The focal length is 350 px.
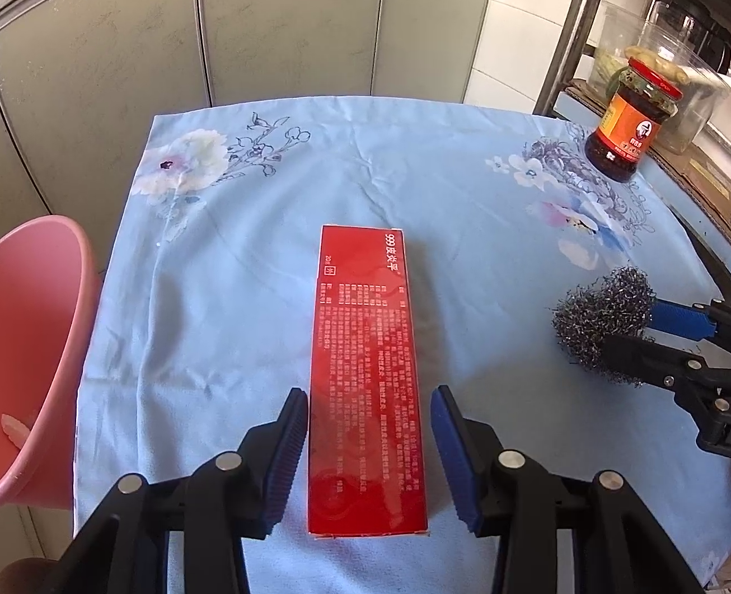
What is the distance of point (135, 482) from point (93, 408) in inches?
3.51

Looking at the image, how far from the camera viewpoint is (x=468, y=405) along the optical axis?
14.7 centimetres

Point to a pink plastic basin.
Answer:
(10,350)

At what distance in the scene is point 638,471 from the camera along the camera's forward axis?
12.6 cm

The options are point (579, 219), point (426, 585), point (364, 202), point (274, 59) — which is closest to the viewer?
point (426, 585)

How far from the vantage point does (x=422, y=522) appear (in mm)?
94

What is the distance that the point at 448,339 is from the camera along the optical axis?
6.53 inches

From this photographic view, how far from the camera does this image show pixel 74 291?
18.1 centimetres

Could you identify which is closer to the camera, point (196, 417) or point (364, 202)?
point (196, 417)

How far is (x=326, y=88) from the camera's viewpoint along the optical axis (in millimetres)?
691

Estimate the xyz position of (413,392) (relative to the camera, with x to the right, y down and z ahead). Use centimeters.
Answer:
(1.7, 3.5, 12.2)

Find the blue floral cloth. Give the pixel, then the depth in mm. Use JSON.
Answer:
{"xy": [430, 182], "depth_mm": 235}

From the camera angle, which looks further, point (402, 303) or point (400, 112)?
point (400, 112)

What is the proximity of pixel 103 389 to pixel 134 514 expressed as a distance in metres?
0.102

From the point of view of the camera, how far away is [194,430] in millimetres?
127

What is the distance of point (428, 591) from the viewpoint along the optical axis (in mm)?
97

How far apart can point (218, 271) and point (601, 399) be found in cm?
22.2

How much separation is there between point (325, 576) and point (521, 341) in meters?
0.146

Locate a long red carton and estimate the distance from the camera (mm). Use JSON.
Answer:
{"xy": [366, 378], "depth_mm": 125}

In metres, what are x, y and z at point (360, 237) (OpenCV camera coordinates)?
(-0.003, -0.029, 0.166)
